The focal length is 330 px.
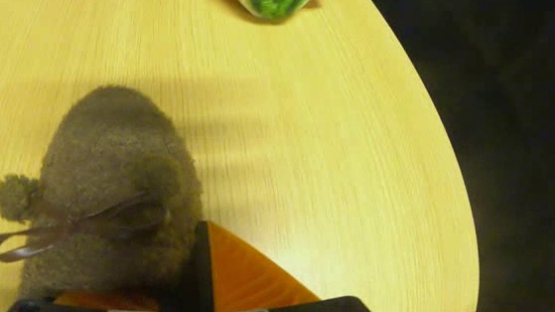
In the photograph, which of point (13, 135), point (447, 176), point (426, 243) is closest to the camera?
point (13, 135)

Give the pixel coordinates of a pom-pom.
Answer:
(14,197)

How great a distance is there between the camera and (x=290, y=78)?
260mm

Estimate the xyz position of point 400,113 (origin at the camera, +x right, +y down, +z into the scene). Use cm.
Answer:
(11.2, -3.7, 27.6)

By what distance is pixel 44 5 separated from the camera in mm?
225

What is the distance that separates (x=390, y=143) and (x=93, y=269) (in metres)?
0.231

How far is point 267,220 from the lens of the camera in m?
0.208

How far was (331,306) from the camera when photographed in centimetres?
8.2

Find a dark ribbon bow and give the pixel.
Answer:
(64,227)

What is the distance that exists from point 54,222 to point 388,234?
0.209m

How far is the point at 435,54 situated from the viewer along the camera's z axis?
642 millimetres

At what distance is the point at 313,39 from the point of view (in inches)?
11.29

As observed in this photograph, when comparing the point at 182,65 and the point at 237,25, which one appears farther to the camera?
the point at 237,25

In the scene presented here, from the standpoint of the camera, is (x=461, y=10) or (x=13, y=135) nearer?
(x=13, y=135)

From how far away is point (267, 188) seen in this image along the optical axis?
0.709 ft

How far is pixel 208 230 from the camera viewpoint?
0.143m

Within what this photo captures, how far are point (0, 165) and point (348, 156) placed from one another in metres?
0.252

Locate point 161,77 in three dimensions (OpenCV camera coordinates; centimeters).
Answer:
(-8.7, -6.8, 22.9)

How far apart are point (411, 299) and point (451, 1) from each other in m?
0.634
